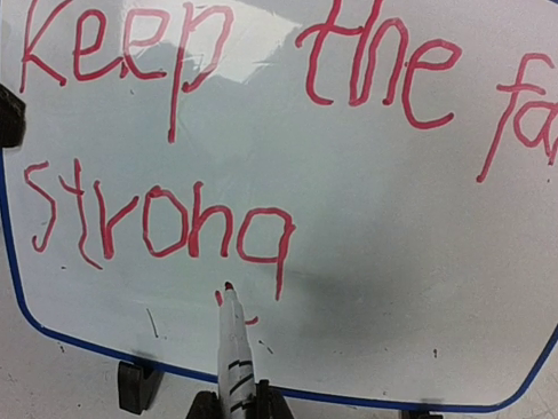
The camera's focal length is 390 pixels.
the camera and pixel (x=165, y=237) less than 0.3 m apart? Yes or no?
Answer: yes
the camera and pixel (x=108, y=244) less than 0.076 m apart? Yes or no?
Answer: no
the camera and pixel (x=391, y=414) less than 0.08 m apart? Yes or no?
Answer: no
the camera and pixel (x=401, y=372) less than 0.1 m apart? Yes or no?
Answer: no
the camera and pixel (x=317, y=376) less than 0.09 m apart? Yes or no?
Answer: no
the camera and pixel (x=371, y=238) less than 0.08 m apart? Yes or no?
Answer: no
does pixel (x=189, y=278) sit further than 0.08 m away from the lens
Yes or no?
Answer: yes
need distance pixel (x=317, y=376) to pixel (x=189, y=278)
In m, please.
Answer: 0.079 m
